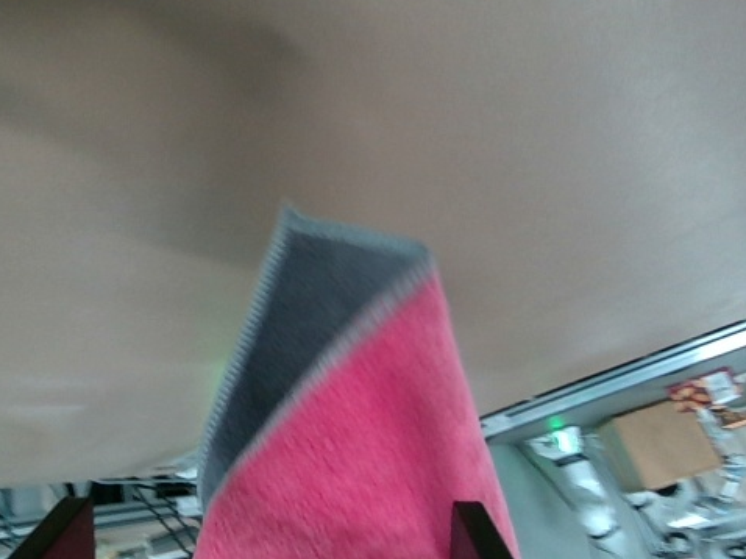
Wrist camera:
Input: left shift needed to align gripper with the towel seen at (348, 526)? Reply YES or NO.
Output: NO
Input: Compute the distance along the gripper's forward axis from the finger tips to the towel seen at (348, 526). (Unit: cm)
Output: 1.4 centimetres from the fingertips.
